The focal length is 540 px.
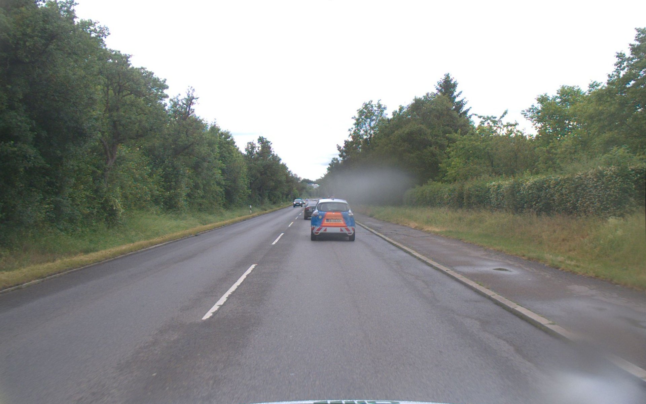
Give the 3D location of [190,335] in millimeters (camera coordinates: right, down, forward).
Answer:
(-1575, 1485, 6209)

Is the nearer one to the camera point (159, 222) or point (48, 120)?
point (48, 120)

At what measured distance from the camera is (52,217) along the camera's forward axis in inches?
839

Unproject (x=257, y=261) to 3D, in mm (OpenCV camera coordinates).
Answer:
(-1757, 1486, 13491)

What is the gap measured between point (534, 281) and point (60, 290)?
344 inches

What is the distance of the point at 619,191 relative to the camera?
17154 mm

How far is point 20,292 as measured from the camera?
1014cm

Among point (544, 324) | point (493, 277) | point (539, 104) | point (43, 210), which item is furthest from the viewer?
point (539, 104)

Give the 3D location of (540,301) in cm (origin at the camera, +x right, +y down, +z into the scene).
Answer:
(309, 143, 793)

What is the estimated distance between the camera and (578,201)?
61.1 ft

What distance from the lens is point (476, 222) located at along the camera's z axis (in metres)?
25.3

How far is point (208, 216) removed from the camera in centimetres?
4003

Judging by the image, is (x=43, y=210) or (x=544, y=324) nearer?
(x=544, y=324)

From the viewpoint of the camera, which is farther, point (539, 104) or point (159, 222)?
point (539, 104)

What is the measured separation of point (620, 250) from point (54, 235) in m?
18.5

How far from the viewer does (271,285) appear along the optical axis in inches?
380

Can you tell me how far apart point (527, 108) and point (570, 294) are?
32351 mm

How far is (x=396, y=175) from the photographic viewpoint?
51.2 metres

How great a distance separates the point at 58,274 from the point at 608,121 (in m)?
21.9

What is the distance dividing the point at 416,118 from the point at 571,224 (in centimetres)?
3899

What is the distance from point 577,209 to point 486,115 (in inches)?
774

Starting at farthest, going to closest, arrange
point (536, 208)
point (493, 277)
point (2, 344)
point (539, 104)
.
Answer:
point (539, 104), point (536, 208), point (493, 277), point (2, 344)

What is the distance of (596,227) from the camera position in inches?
581
